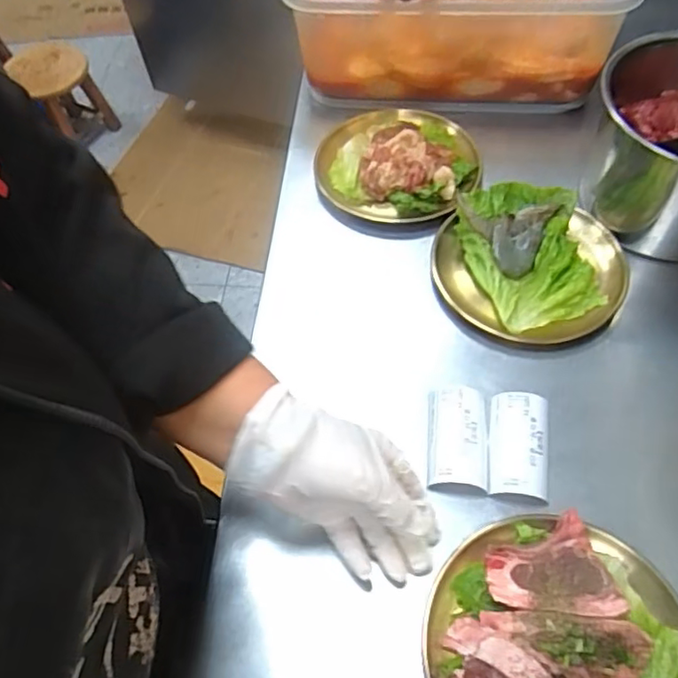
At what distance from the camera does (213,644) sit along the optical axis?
39.5cm

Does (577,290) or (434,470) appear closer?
(434,470)

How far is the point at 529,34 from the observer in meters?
0.618

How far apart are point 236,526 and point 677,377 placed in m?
0.367

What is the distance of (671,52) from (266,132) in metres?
1.398

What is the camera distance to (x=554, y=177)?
0.601m

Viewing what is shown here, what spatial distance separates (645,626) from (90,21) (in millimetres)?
2591

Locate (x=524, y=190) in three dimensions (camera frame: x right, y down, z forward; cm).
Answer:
(17.5, -14.0, 57.0)

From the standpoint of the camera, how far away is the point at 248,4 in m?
1.416

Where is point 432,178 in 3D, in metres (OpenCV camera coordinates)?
(0.091, -0.156, 0.589)

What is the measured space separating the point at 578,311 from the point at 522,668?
0.283m

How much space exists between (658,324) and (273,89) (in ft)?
4.420

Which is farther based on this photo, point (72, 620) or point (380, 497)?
point (380, 497)

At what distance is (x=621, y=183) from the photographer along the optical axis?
0.553 meters

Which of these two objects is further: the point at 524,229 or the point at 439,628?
the point at 524,229

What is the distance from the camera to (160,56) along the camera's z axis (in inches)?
67.26

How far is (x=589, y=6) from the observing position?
0.544 metres

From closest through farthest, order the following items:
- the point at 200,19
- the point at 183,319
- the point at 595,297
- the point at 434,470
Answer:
the point at 183,319
the point at 434,470
the point at 595,297
the point at 200,19

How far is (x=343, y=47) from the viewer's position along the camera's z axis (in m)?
0.649

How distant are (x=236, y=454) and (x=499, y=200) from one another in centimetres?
36.7

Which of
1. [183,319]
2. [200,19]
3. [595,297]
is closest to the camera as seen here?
[183,319]

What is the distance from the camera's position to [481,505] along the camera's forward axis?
0.435 meters

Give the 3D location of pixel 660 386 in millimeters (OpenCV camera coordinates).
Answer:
(258, 38, 484)
